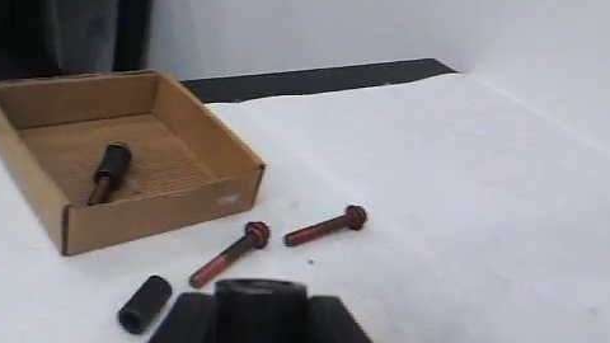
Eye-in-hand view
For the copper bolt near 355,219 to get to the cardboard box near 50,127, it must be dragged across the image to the left.
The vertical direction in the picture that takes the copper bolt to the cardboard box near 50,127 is up.
